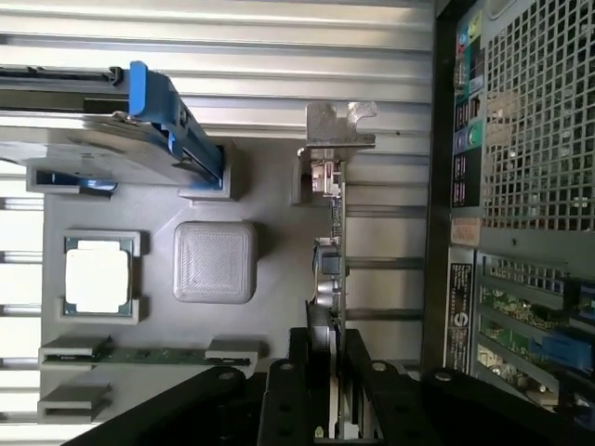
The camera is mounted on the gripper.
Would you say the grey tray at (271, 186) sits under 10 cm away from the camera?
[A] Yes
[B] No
[B]
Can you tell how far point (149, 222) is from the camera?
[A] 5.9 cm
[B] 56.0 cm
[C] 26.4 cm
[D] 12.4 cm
[C]
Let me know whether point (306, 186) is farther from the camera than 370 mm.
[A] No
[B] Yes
[A]
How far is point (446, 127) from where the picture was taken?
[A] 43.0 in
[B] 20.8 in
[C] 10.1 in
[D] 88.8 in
[C]
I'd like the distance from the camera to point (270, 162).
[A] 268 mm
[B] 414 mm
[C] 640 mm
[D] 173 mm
[A]
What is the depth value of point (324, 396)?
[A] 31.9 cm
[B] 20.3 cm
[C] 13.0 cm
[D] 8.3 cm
[C]
